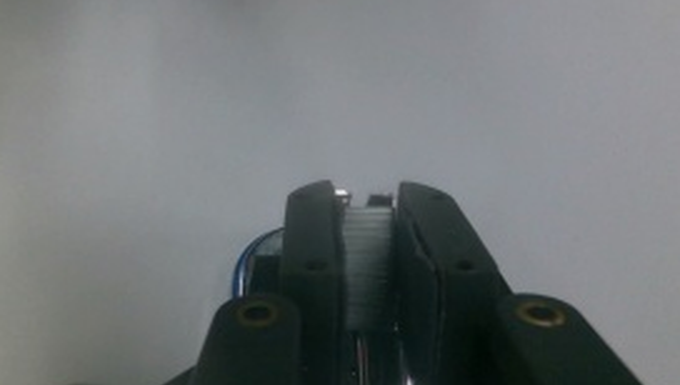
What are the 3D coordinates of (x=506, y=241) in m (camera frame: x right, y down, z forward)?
(0.048, 0.014, 0.161)

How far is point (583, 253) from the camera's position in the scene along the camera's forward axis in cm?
16.1

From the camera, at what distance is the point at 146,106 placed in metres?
0.17

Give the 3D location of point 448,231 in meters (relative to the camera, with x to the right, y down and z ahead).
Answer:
(0.016, 0.006, 0.084)

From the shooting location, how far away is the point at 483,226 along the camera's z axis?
0.16 metres

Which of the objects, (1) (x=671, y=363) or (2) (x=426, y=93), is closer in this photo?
(1) (x=671, y=363)

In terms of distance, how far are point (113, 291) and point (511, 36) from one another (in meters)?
0.16

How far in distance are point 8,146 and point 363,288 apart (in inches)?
5.06

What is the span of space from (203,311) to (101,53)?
0.324ft

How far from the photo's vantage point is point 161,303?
0.14m

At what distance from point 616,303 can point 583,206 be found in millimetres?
31

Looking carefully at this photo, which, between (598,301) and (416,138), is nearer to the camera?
(598,301)

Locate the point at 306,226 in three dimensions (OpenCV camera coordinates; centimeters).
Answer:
(-0.5, 0.5, 8.7)

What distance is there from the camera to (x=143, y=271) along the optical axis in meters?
0.15

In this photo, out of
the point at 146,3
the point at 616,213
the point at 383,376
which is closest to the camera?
the point at 383,376

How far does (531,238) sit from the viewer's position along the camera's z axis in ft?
0.53

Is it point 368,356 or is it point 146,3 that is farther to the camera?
point 146,3

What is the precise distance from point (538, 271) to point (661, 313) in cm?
3.5

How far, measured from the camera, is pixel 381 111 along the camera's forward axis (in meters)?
0.18

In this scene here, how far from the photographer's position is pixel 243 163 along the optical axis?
165 millimetres

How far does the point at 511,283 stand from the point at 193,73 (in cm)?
12.0

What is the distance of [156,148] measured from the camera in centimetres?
16.5

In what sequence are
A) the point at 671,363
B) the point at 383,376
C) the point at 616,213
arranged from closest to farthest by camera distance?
the point at 383,376 → the point at 671,363 → the point at 616,213
